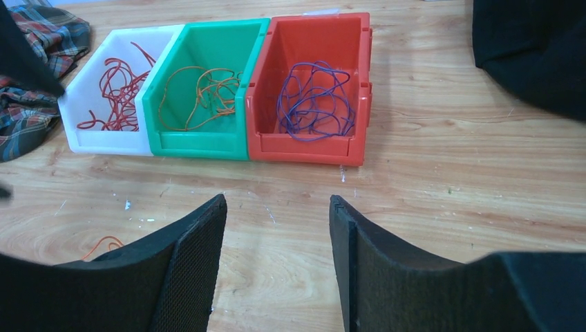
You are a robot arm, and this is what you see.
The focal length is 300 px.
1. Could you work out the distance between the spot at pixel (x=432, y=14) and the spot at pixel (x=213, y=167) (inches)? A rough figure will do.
The distance is about 16 in.
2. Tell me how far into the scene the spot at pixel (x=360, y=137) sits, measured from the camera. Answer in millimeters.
The spot at pixel (x=360, y=137) sits about 284 mm away.
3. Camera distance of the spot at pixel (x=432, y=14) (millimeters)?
444 mm or so.
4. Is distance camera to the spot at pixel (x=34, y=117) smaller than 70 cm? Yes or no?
yes
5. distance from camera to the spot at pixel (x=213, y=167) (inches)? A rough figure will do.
Looks like 14 in.
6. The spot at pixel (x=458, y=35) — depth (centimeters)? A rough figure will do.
Depth: 41 cm.
